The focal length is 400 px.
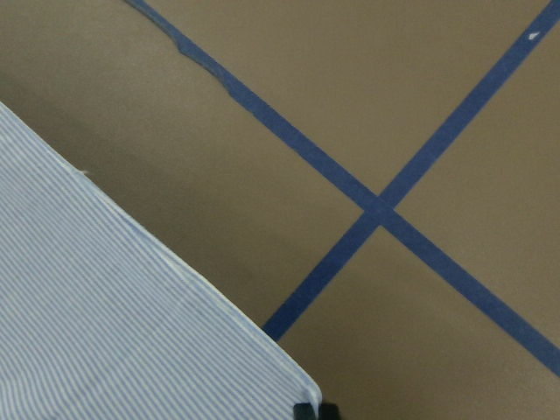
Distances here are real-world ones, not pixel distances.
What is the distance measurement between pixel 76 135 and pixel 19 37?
7.7cm

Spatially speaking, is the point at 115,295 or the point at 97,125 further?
the point at 97,125

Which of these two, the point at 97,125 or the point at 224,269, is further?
the point at 97,125

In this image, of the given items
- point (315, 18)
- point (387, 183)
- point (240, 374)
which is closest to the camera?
point (240, 374)

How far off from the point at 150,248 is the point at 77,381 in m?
0.07

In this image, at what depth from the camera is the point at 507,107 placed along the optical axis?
21.0 centimetres

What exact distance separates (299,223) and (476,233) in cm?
8.7

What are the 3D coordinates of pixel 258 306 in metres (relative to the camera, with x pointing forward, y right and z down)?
(0.198, -0.011, 0.048)

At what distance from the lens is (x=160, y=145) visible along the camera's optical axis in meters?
0.22

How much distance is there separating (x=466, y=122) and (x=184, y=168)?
0.491 feet

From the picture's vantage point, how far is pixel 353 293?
0.20 m

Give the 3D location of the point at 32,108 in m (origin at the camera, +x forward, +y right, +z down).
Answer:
(0.230, -0.141, -0.057)

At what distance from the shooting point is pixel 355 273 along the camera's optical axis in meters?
0.20

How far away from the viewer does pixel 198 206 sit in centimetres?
21.1

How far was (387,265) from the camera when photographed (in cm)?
19.8

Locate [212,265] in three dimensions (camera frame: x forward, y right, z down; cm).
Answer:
(20.4, -3.5, 2.9)

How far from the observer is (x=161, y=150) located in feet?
0.72

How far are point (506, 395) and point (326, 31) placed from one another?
8.02 inches

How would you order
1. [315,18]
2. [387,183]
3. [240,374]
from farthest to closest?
[315,18] > [387,183] > [240,374]

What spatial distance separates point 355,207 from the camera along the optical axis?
0.671 ft

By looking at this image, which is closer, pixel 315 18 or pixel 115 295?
pixel 115 295

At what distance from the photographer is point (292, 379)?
17.9cm

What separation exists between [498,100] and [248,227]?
0.15 meters
